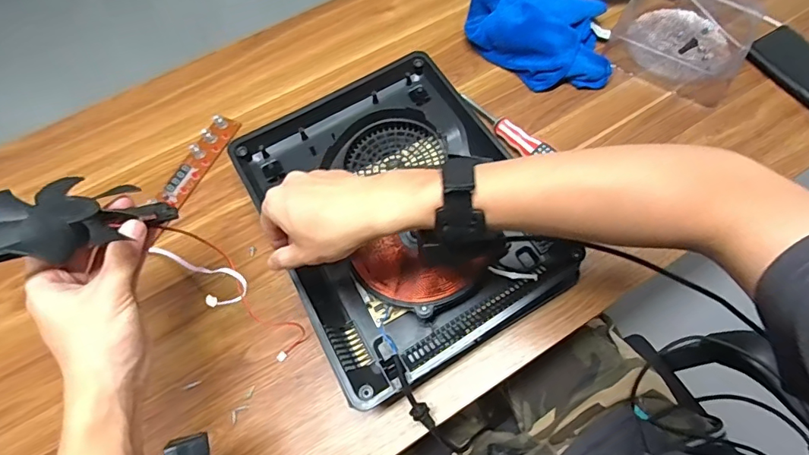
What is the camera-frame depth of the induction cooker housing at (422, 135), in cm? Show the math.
Edge pixels: (343, 87), (474, 347)
True size across the line of sight ~ 33.3 cm
Size in pixels = sqrt((474 - 343)**2 + (347 - 87)**2) = 291 px
Focal length ~ 470 px
Depth = focal length * true size / size in pixels = 470 * 33.3 / 291 = 53.8 cm
